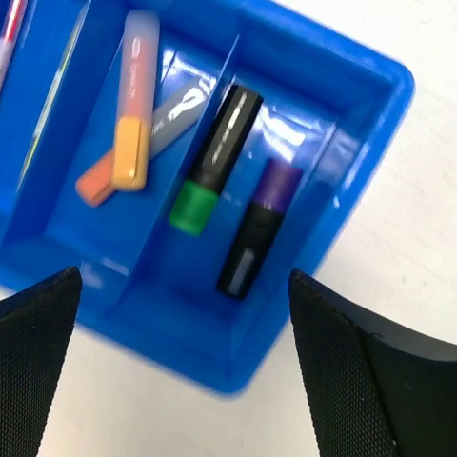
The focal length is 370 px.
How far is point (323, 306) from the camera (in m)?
0.11
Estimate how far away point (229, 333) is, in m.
0.27
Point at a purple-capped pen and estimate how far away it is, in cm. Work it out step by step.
Position in the image: (266, 211)
Edges: (229, 294), (287, 163)
Size in the image = √((287 - 229)² + (294 - 163)²) = 143 px
True size ≈ 10.0 cm
Distance = focal length · true size / size in the image = 370 · 10.0 / 143 = 25.9 cm
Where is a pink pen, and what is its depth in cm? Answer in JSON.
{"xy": [5, 47], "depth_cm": 26.3}
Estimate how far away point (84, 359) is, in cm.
31.7
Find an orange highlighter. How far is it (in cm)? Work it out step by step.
Position in the image: (140, 38)
Edges: (119, 99), (152, 101)
Size in the image = √((152 - 119)² + (101 - 99)²) = 33 px
True size ≈ 2.2 cm
Distance = focal length · true size / size in the image = 370 · 2.2 / 33 = 24.7 cm
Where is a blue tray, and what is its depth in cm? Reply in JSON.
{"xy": [328, 89], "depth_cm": 22.1}
